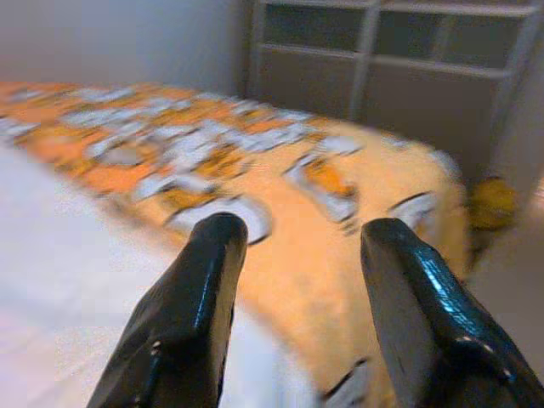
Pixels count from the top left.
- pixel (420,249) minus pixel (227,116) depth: -931 millimetres.
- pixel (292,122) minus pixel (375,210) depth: 397 millimetres.
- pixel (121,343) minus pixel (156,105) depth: -1006 millimetres.
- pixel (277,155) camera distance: 752 millimetres.
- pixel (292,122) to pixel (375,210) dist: 480 millimetres.
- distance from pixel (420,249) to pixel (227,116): 984 millimetres.
